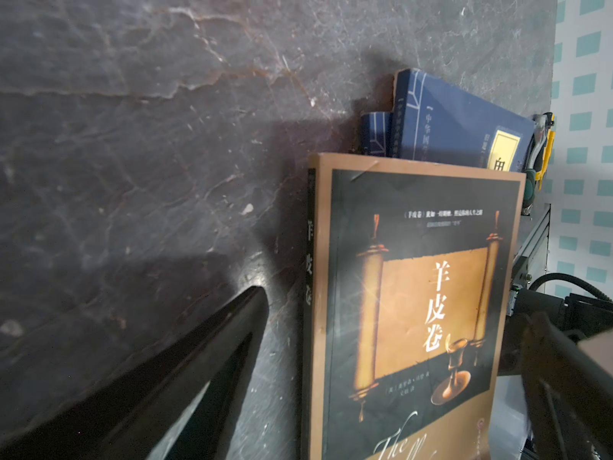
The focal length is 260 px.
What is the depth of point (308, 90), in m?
0.124
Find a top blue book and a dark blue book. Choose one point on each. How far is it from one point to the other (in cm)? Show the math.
Top blue book: pixel (451, 128), depth ≈ 15.0 cm
Dark blue book: pixel (375, 122), depth ≈ 13.2 cm
Gap across the image ≈ 4.8 cm
Depth gap = 15.0 - 13.2 = 1.8 cm
Distance = √(gap across the image² + depth gap²) = √(4.8² + 1.8²) = 5.1 cm
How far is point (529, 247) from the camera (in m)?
0.468
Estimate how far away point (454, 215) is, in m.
0.141
